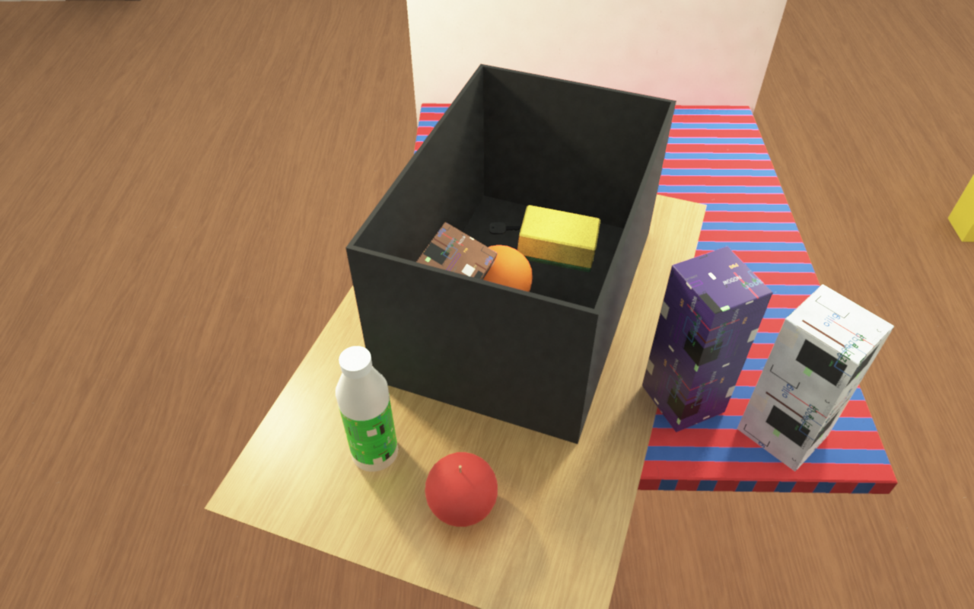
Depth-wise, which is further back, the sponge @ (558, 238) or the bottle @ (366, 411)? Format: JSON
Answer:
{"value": "sponge"}
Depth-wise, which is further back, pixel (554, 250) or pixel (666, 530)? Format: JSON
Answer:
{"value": "pixel (666, 530)"}
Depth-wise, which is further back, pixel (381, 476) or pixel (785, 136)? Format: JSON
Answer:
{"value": "pixel (785, 136)"}
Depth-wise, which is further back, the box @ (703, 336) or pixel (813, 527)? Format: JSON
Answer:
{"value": "pixel (813, 527)"}
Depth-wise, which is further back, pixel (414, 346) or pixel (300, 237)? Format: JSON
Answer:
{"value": "pixel (300, 237)"}
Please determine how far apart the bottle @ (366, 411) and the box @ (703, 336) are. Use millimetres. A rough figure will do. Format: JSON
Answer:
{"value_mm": 342}
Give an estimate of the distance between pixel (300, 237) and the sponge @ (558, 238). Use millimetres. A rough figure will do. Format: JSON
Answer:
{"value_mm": 1440}
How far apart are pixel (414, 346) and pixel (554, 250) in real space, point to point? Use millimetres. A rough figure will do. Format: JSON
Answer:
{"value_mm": 209}
